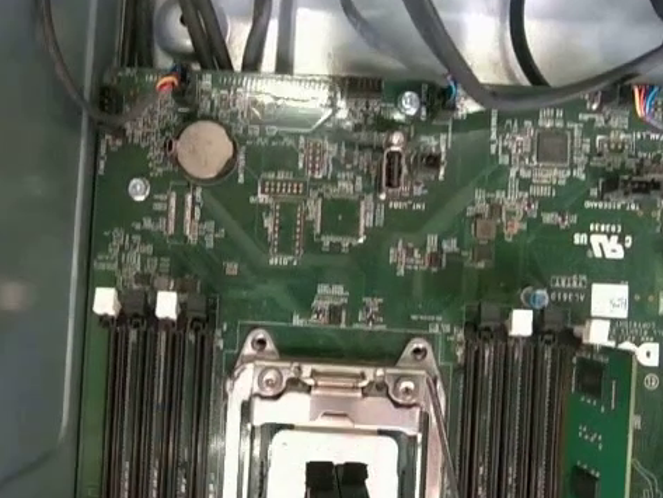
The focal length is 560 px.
[INFO] the cpu cover located at column 332, row 380 depth estimate: 7.4 inches
[INFO] measured depth of the surface at column 313, row 54: 8.5 inches
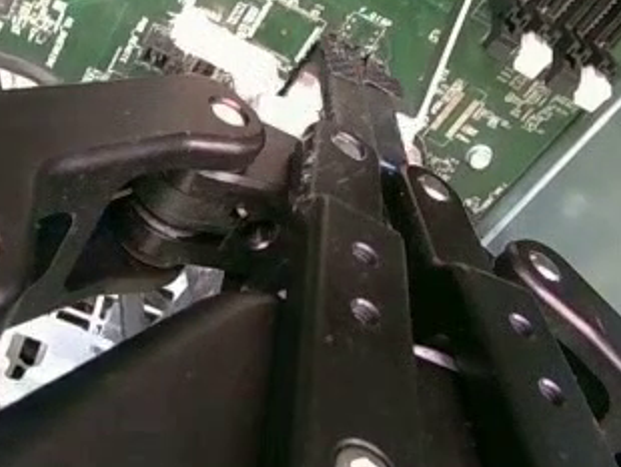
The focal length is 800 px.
[INFO] the surface at column 223, row 159 depth estimate: 4.3 inches
[INFO] measured depth of the surface at column 495, row 135: 9.4 inches
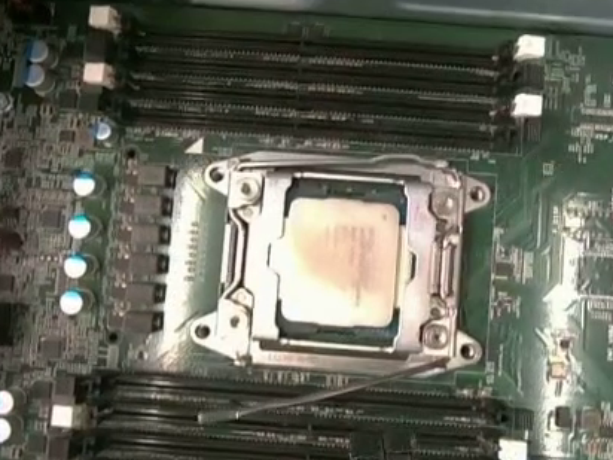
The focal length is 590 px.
[INFO] the cpu located at column 341, row 258 depth estimate: 8.0 inches
[INFO] measured depth of the closed cover located at column 439, row 258: 8.0 inches
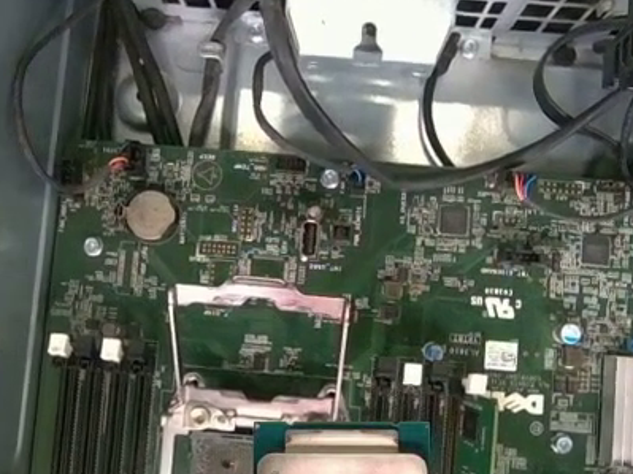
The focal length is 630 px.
[INFO] the surface at column 571, row 270 depth estimate: 10.0 inches
[INFO] measured depth of the surface at column 425, row 436: 6.5 inches
